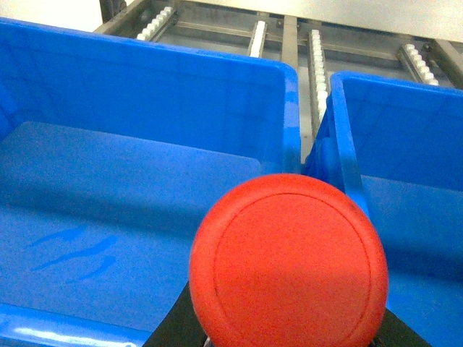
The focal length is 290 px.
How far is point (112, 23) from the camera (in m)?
0.73
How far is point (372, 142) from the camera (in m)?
0.40
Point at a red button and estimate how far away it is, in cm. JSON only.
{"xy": [289, 262], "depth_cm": 6.4}
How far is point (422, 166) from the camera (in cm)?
42.4
